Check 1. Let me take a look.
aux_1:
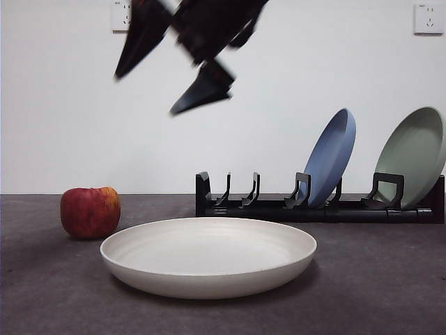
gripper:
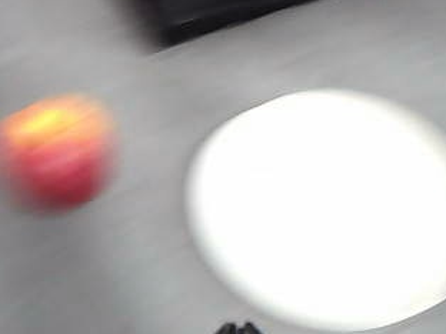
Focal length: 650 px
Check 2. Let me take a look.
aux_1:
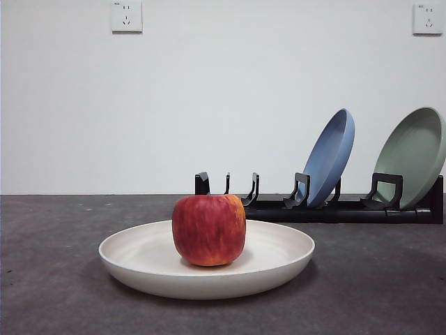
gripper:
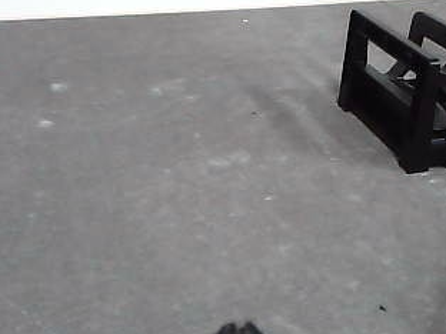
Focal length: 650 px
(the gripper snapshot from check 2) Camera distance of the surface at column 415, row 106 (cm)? 43.2
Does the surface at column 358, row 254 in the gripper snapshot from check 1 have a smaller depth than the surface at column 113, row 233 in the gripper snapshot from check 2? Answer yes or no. No
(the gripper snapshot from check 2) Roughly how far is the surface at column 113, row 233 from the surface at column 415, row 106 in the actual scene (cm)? 21.5
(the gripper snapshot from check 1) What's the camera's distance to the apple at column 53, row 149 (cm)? 43.2
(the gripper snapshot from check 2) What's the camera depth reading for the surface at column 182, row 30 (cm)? 69.9
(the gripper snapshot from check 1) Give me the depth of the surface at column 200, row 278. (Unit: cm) 45.5
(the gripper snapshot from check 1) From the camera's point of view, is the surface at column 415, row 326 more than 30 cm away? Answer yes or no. Yes
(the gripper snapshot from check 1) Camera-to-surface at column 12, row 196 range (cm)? 48.1
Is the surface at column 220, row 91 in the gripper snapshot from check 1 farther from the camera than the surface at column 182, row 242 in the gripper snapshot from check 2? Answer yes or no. Yes
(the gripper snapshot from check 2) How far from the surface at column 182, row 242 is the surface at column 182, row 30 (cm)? 38.5
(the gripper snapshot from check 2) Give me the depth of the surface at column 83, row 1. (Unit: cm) 72.4
